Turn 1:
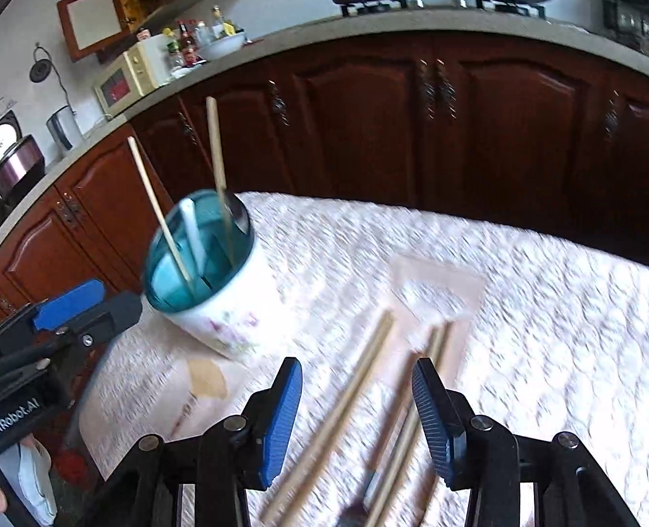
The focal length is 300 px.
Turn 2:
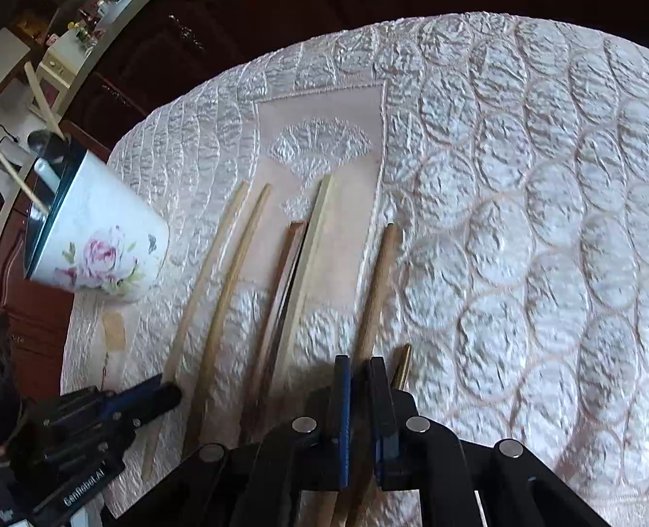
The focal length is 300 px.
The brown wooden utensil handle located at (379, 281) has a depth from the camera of 14 centimeters.
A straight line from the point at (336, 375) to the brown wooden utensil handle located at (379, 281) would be 5 centimeters long.
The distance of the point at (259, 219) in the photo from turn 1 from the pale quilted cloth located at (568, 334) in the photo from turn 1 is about 39 centimeters.
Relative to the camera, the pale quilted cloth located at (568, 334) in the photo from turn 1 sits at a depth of 20 centimeters.
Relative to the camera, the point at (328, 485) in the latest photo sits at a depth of 6 centimeters.
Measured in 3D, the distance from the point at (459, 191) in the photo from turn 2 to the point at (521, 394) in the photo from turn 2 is 10 centimeters.
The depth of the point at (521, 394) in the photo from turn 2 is 9 centimeters.
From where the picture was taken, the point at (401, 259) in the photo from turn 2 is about 13 centimeters away.
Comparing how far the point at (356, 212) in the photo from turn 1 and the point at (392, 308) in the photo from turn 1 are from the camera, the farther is the point at (356, 212) in the photo from turn 1.
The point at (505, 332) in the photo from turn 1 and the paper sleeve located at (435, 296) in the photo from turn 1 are 8 centimeters apart.
